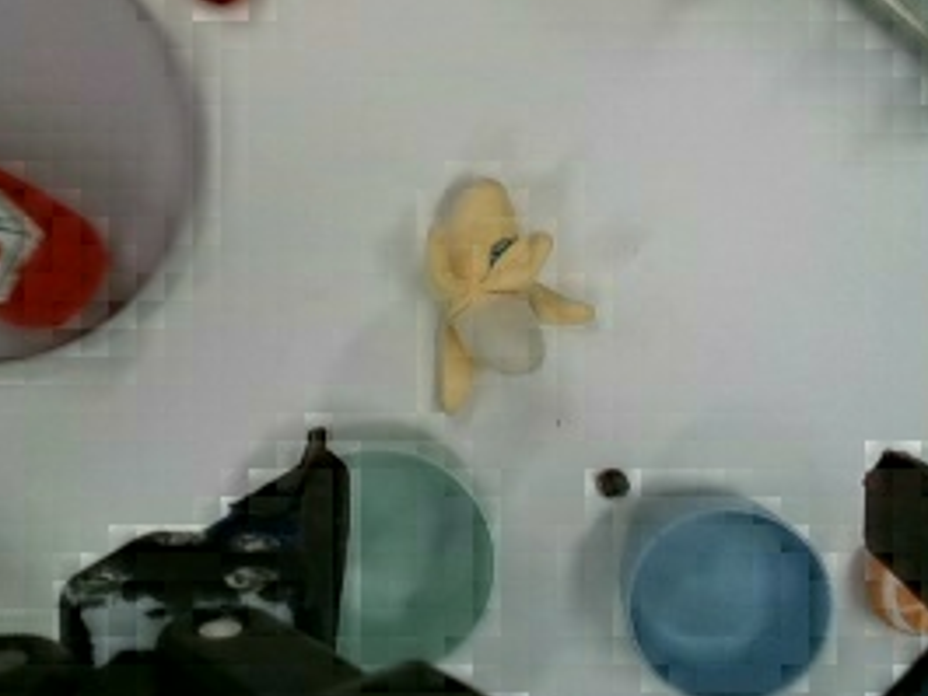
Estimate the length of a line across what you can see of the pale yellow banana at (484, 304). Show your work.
Actual size ≈ 9.7 cm
Opposite edges: (435, 221), (523, 368)
Size in the image = √((523 − 435)² + (368 − 221)²) = 171 px
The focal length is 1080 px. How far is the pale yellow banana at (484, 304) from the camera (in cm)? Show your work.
Distance from the camera = focal length × actual size / size in the image = 1080 × 9.7 / 171 = 61.3 cm
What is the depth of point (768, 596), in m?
0.596
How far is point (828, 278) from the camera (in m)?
0.628
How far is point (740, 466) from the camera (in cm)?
61.9
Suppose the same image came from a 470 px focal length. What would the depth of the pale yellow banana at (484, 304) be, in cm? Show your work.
Distance from the camera = focal length × actual size / size in the image = 470 × 9.7 / 171 = 26.7 cm
